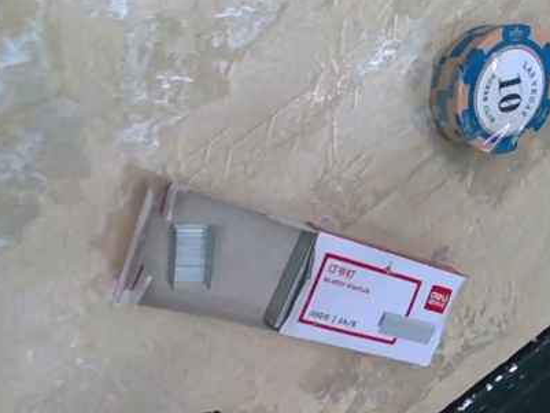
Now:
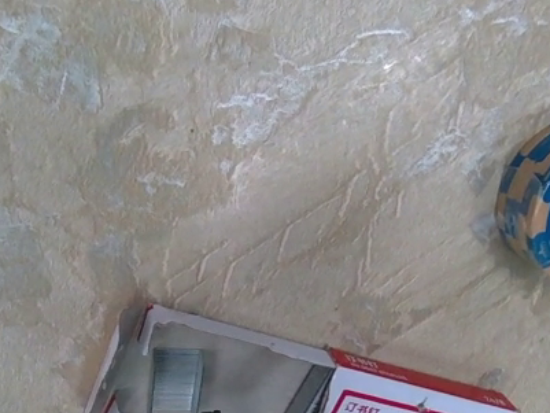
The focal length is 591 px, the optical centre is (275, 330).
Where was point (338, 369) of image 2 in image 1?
[320, 235]
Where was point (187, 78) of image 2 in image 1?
out of view
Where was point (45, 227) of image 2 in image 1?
[87, 115]
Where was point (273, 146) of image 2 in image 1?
[258, 49]
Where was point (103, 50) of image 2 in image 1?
out of view
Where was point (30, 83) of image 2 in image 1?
out of view
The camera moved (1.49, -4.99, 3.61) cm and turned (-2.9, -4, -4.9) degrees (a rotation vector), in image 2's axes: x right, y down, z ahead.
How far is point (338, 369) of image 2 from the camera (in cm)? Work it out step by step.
In image 1: (320, 235)
Lens distortion: small
With the camera's turn undone = (320, 235) rotated by (2.9, 4, 4.9) degrees = (372, 209)
Parallax in y = 209 - 369 = -160 px
Pixels from centre = 209 - 330 = -121 px
Depth = (focal length * move down - pixels from centre * move ahead) / parallax = (591 * (-4.99) - (-121) * 3.61) / (-160) = (-2949.09 - (-436.81)) / (-160) = -2512.28 / (-160) = 15.7 cm
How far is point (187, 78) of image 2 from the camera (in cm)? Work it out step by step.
In image 1: out of view, so can't triangulate
Estimated depth ~ 12.2 cm
